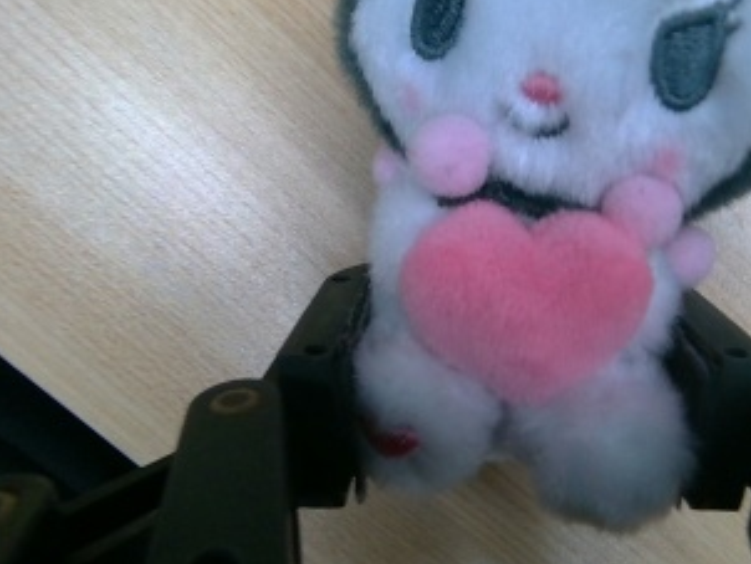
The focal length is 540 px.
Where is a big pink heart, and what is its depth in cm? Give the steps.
Location: (525, 296)
Opposite edges: (429, 230), (621, 350)
Apparent size = sqrt((621 - 429)**2 + (350 - 230)**2) = 226 px
Actual size ~ 3.1 cm
Depth = focal length * actual size / apparent size = 540 * 3.1 / 226 = 7.4 cm
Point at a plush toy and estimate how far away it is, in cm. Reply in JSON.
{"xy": [588, 110], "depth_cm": 6.9}
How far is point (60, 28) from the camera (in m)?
0.108
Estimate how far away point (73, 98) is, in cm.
11.0
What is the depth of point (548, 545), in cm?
12.5
